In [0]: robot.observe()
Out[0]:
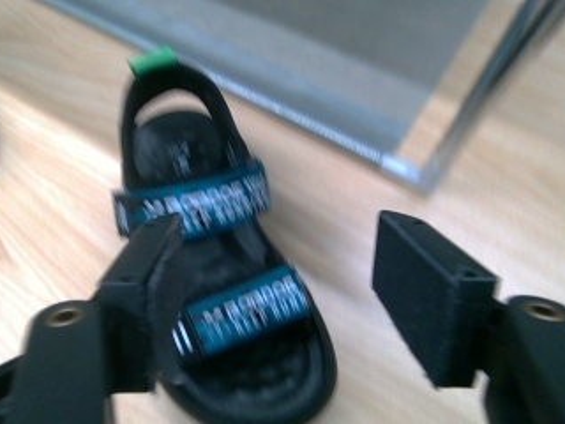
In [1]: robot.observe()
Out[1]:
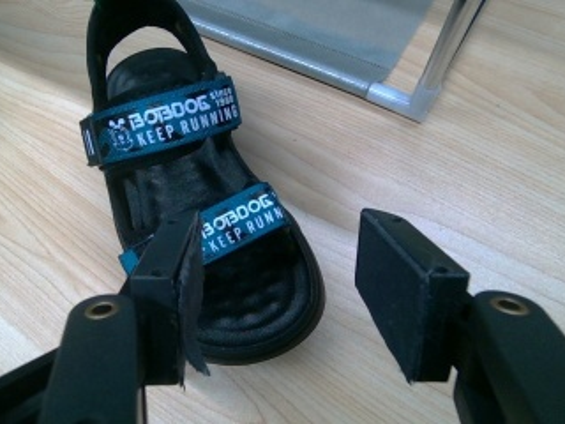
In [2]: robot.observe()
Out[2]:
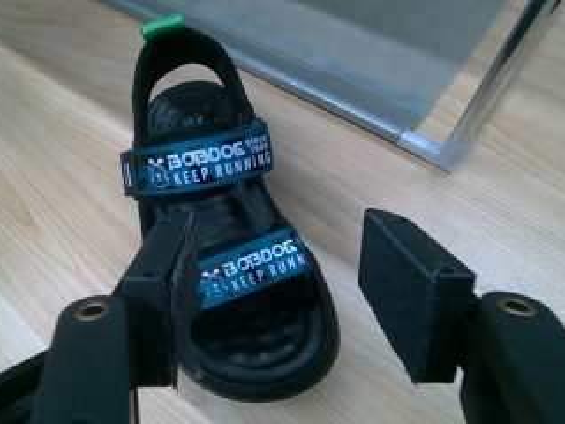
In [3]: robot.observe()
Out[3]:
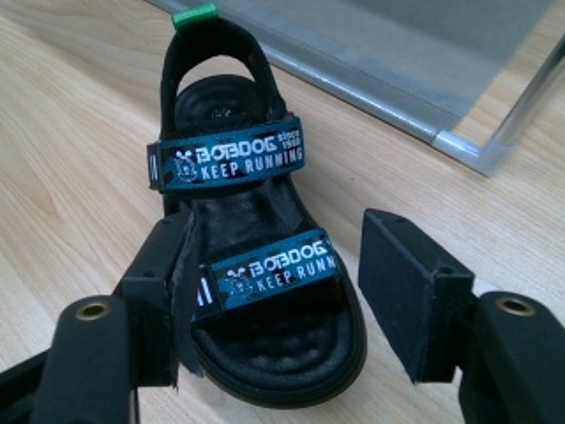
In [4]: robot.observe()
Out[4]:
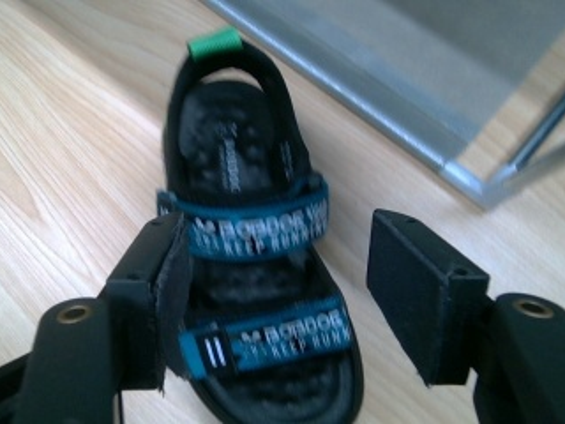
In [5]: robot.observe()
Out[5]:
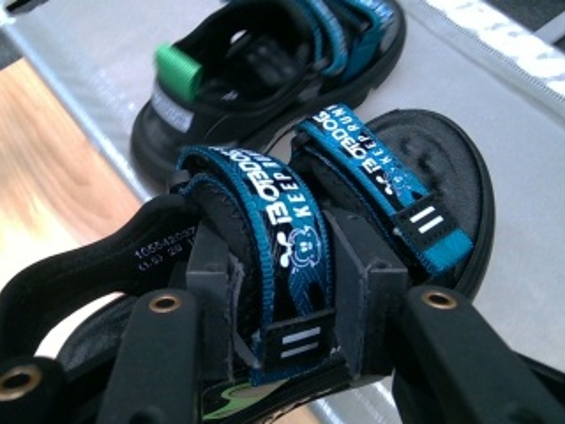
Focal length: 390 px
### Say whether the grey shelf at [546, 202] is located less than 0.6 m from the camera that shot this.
yes

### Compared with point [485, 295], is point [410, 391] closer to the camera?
yes

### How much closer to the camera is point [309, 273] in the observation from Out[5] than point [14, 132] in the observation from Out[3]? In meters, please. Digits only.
0.182

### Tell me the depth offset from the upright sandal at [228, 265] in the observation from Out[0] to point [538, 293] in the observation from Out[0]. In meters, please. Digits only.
0.053

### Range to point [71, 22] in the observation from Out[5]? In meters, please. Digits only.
0.266

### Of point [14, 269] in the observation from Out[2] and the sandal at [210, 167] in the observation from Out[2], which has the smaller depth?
sandal at [210, 167] in the observation from Out[2]

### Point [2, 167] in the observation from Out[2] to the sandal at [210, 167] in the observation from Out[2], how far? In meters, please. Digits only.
0.203

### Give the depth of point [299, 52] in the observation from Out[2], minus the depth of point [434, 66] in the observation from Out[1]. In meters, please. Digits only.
0.088

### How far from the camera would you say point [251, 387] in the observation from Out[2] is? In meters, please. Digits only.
0.154

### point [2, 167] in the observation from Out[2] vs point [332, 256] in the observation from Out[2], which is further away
point [2, 167] in the observation from Out[2]

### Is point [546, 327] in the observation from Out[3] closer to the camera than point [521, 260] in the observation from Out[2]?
yes

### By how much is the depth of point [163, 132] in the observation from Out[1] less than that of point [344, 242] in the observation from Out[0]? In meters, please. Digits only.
0.097

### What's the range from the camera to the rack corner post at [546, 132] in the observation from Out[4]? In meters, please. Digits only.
0.243

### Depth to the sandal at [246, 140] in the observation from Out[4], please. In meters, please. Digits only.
0.195

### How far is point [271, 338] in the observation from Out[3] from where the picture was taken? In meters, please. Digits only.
0.163

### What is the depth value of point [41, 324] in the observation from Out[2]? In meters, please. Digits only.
0.202

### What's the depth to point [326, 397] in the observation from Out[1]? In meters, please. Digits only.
0.174

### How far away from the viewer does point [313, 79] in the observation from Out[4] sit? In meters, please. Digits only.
0.244

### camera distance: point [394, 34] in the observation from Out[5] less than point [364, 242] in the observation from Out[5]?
no

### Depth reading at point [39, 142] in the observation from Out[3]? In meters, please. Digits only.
0.260

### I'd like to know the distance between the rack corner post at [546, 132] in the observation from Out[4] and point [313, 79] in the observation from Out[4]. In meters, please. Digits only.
0.143

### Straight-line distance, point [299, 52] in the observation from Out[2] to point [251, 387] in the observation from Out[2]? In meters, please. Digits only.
0.230

